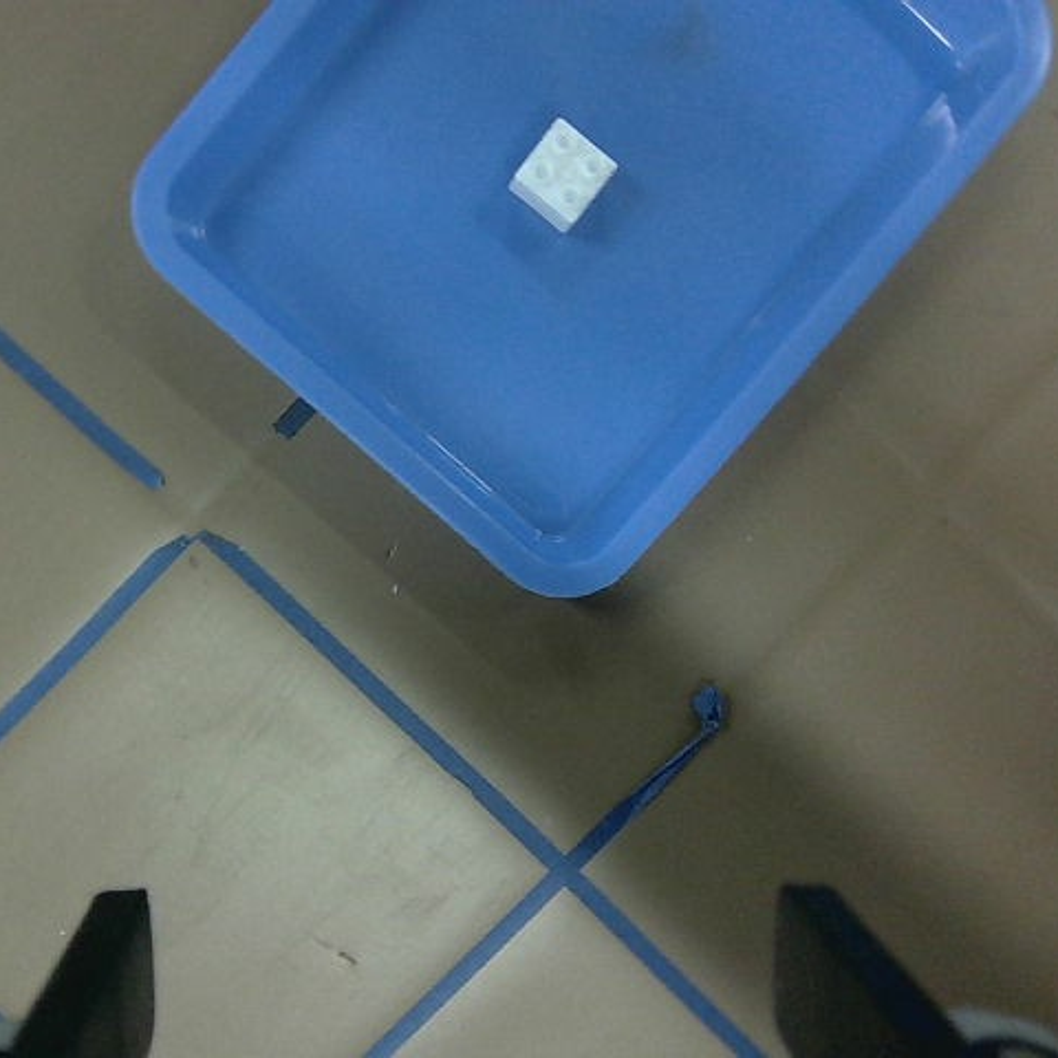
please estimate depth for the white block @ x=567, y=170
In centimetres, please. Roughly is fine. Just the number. 46
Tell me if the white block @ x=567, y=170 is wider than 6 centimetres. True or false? False
